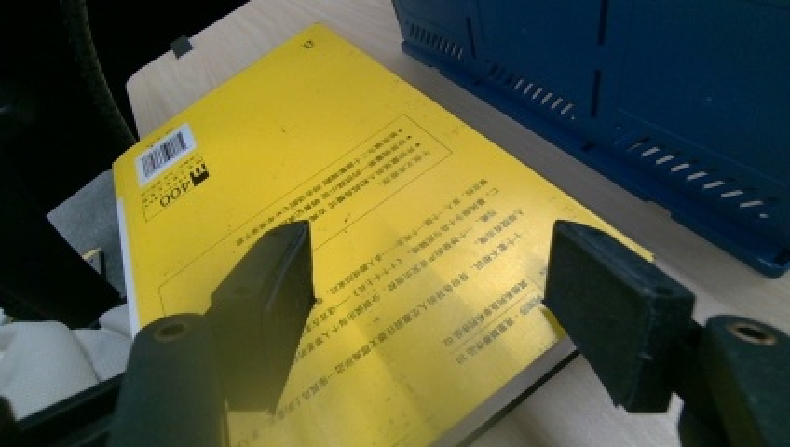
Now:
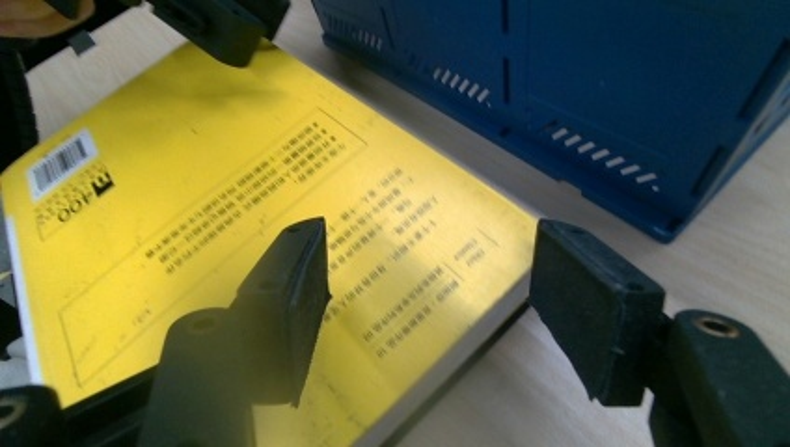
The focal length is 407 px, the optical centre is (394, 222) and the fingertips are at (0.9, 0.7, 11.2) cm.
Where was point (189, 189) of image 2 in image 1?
[277, 184]
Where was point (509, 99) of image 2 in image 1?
[597, 113]
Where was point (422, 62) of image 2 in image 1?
[504, 72]
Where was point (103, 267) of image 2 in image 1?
[197, 250]
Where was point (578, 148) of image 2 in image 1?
[671, 167]
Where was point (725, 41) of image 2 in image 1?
out of view
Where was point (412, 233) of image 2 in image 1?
[496, 244]
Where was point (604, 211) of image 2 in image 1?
[697, 236]
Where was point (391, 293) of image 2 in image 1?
[473, 300]
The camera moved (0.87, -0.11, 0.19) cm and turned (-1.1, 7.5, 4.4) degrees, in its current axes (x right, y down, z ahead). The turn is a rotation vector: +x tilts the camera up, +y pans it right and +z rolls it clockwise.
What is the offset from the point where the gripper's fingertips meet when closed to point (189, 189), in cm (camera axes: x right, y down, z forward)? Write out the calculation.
Same point in image 1: (277, 184)
Lens distortion: small
Without the rotation = (277, 184) rotated by (1.1, -7.5, -4.4) degrees = (213, 186)
Shift in x = 213 - 189 = 24 px
Pixels from centre = 213 - 394 = -181 px
Depth = (focal length * move right - pixels from centre * move ahead) / shift = (407 * 0.87 - (-181) * 0.19) / 24 = (354.09 - (-34.39)) / 24 = 388.48 / 24 = 16.2 cm
Right of the camera = (x - centre x) * depth / focal length = (189 - 394) * 16.2 / 407 = -8.2 cm
Down from the camera = (y - centre y) * depth / focal length = (189 - 222) * 16.2 / 407 = -1.3 cm
From the fingertips = (right, down, depth) - fingertips = (-8.2, -1.3, 16.2) - (0.9, 0.7, 11.2) = (-9.1, -2.0, 5.0) cm
If I closed now, would that point be between the fingertips? no
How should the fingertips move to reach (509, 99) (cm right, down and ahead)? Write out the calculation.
Same point in image 1: (597, 113)
Lens distortion: small
Without the rotation = (597, 113) rotated by (1.1, -7.5, -4.4) degrees = (527, 98)
Shift in x = 527 - 509 = 18 px
Pixels from centre = 527 - 394 = 133 px
Depth = (focal length * move right - pixels from centre * move ahead) / shift = (407 * 0.87 - 133 * 0.19) / 18 = (354.09 - 25.27) / 18 = 328.82 / 18 = 18.3 cm
Right of the camera = (x - centre x) * depth / focal length = (509 - 394) * 18.3 / 407 = 5.2 cm
Down from the camera = (y - centre y) * depth / focal length = (99 - 222) * 18.3 / 407 = -5.5 cm
From the fingertips = (right, down, depth) - fingertips = (5.2, -5.5, 18.3) - (0.9, 0.7, 11.2) = (4.3, -6.2, 7.1) cm
If I closed now, would that point be between the fingertips? no
